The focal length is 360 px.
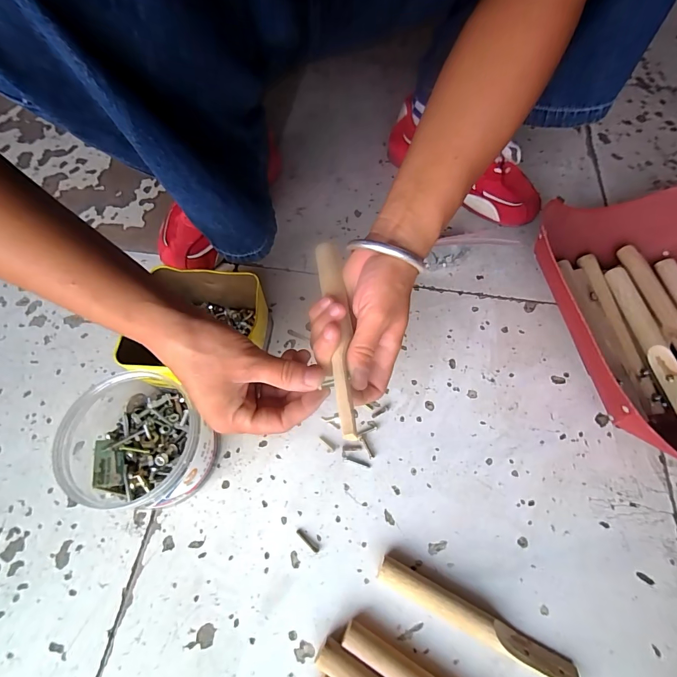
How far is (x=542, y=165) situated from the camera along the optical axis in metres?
0.58

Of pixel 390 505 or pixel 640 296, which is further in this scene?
pixel 640 296

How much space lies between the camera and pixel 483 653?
303 millimetres

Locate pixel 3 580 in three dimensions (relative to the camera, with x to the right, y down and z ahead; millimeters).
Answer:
(-306, 221, 333)

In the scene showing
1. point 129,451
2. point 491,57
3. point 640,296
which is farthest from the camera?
point 640,296

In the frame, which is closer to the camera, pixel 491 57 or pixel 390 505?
pixel 491 57

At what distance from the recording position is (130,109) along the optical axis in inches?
7.76

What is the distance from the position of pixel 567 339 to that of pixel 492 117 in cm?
28.3

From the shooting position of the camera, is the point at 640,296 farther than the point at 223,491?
Yes

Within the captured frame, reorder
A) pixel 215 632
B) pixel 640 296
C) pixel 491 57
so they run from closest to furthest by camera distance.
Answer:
pixel 491 57 < pixel 215 632 < pixel 640 296

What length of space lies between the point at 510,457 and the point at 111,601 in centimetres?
40.2

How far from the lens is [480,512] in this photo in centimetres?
35.3

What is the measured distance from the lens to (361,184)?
0.56 m

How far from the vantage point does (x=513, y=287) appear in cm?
46.9

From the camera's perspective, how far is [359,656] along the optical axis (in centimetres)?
29.1

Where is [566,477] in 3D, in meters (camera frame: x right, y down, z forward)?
(0.230, 0.140, 0.367)

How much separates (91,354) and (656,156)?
88.0 cm

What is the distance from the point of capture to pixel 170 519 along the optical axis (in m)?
0.35

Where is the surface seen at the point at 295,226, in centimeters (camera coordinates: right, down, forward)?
(-6.1, -15.9, 51.5)

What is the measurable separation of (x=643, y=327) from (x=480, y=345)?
0.17 metres

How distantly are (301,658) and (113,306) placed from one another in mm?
319

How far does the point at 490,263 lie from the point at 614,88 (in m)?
0.20

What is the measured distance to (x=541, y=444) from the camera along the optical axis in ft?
1.25
